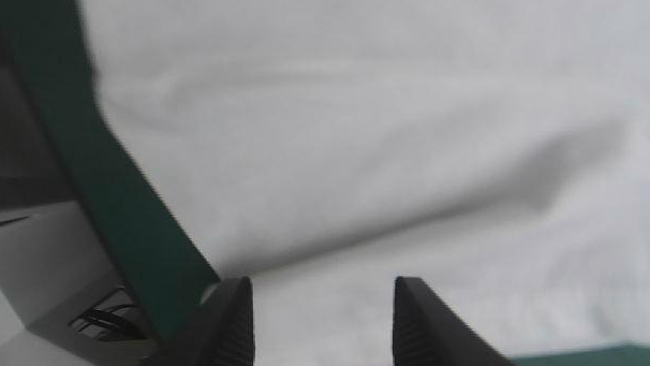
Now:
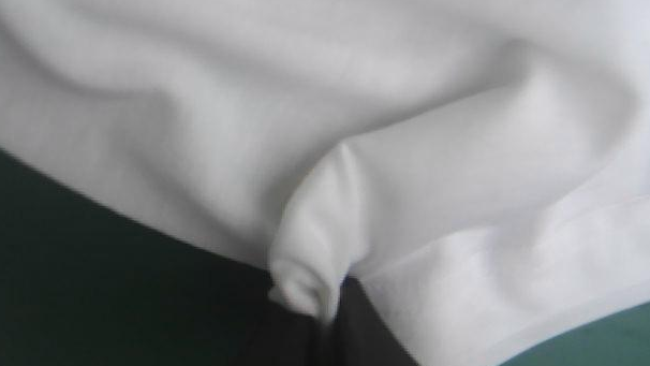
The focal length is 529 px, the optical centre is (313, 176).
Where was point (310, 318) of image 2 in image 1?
on the gripper
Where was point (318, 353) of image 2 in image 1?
on the gripper
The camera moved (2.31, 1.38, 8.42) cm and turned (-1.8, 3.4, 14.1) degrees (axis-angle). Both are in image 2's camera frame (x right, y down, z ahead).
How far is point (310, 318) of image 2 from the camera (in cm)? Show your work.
Match in image 1: it moves with the camera, so can't triangulate
Estimated depth ≈ 9.9 cm
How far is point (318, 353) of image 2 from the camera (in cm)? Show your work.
Match in image 1: it moves with the camera, so can't triangulate
Estimated depth ≈ 10.6 cm
